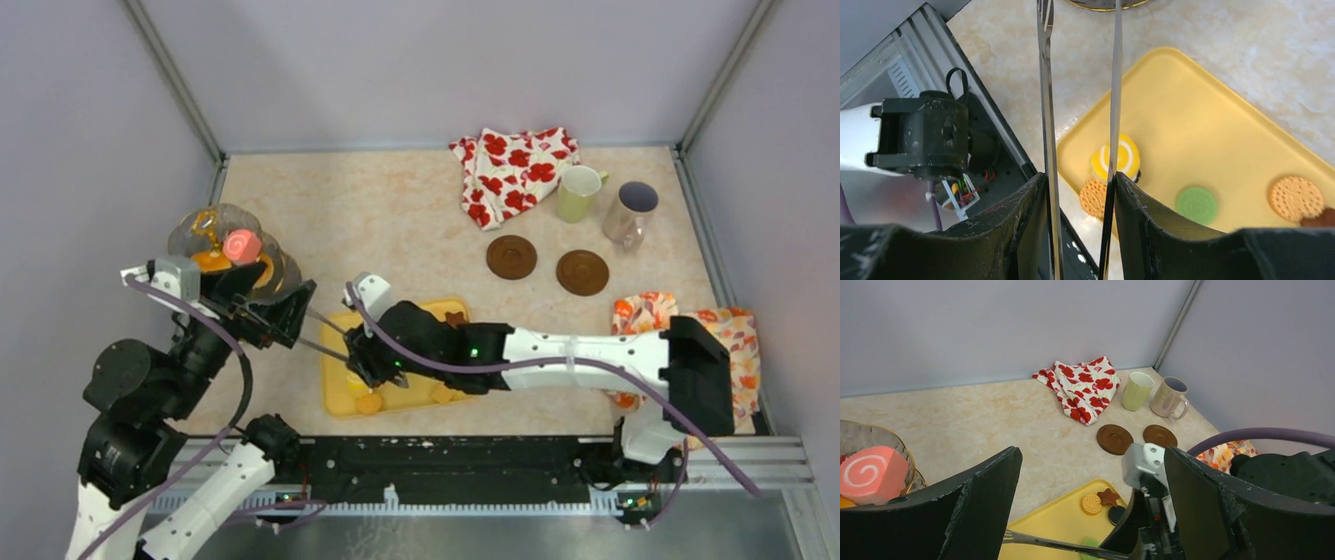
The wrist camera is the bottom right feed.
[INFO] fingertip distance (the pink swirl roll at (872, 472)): 0.243 m
